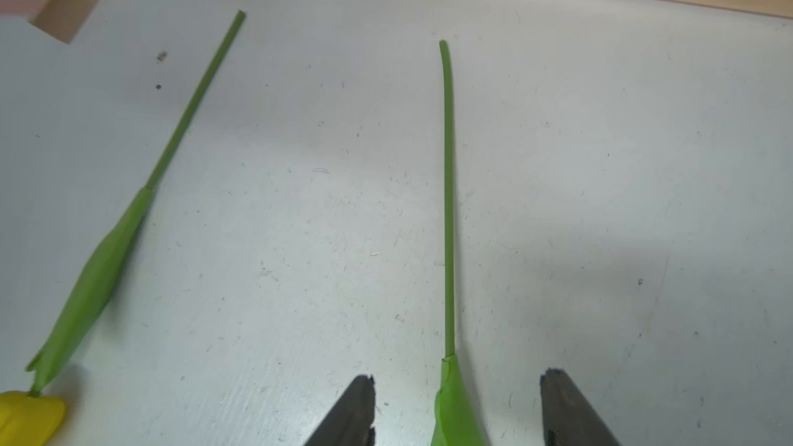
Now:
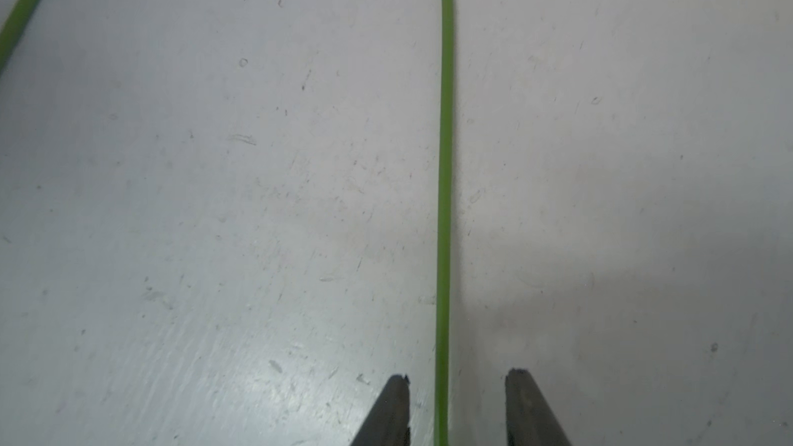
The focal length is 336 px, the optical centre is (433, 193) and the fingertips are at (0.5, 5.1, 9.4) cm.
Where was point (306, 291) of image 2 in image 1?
[361, 263]
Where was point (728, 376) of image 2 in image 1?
[652, 301]
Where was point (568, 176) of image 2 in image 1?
[531, 174]
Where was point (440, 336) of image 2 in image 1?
[448, 287]
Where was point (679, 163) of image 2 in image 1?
[607, 158]
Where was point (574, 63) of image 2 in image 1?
[532, 102]
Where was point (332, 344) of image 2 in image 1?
[380, 296]
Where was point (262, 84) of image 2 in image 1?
[332, 135]
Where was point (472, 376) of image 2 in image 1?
[470, 312]
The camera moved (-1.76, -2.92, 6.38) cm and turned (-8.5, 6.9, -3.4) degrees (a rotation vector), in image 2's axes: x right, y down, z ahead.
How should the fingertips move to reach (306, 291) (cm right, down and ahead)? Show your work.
Same point in image 1: (361, 263)
Lens distortion: small
Corrected for the turn = (361, 263) rotated by (8.5, -6.9, 3.4) degrees = (316, 208)
Shift in y = 208 − 291 = -83 px
Pixels from centre = 208 − 193 = 15 px
Depth = (focal length × move down − pixels from centre × move ahead) ÷ shift = (336 × (-2.92) − 15 × 6.38) ÷ (-83) = (-981.12 − 95.7) ÷ (-83) = -1076.82 ÷ (-83) = 13.0 cm
Right of the camera ≈ -5.0 cm
Down from the camera ≈ 3.6 cm
Offset = (right, down, depth) − fingertips = (-5.0, 3.6, 13.0) − (0.5, 5.1, 9.4) = (-5.5, -1.5, 3.6) cm
Between the fingers? no
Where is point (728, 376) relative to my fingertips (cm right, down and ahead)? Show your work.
Same point in image 1: (652, 301)
Lens distortion: small
Corrected for the turn = (652, 301) rotated by (8.5, -6.9, 3.4) degrees = (587, 253)
Shift in x = 587 − 728 = -141 px
Pixels from centre = 587 − 433 = 154 px
Depth = (focal length × move right − pixels from centre × move ahead) ÷ shift = (336 × (-1.76) − 154 × 6.38) ÷ (-141) = (-591.36 − 982.52) ÷ (-141) = -1573.88 ÷ (-141) = 11.2 cm
Right of the camera ≈ 9.9 cm
Down from the camera ≈ 5.8 cm
Offset = (right, down, depth) − fingertips = (9.9, 5.8, 11.2) − (0.5, 5.1, 9.4) = (9.4, 0.7, 1.8) cm
Between the fingers? no
